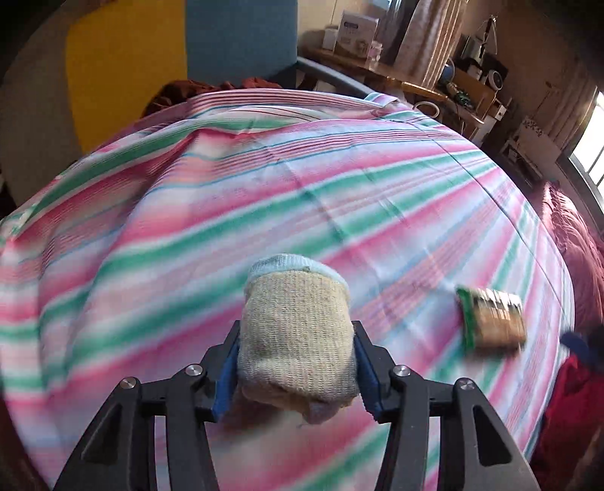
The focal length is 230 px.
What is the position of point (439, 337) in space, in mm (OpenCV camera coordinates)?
(108, 56, 146)

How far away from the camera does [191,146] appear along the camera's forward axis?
177 mm

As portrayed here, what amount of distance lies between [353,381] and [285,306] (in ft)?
0.140

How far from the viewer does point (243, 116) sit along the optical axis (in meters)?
0.210

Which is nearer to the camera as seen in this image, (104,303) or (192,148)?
(104,303)

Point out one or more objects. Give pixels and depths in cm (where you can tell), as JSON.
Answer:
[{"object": "rolled beige sock", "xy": [296, 332], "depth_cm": 9.0}, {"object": "cracker packet", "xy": [490, 321], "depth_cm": 13.8}, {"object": "chair", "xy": [181, 56]}, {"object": "striped sheet", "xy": [211, 211], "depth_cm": 16.8}]

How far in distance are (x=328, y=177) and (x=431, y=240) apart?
11.6 centimetres

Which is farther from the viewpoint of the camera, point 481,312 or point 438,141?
point 438,141

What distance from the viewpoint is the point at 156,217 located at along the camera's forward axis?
0.474 feet

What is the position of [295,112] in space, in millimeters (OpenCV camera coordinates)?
(-2, -201, 263)

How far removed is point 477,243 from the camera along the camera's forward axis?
21.0 cm

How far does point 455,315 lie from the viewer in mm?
158

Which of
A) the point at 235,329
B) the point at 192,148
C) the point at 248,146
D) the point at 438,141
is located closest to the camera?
the point at 235,329

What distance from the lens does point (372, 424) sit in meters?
0.110

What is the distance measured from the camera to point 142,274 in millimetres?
129

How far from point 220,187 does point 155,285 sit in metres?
0.098

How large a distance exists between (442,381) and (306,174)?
21.0cm

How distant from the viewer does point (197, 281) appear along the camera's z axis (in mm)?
139
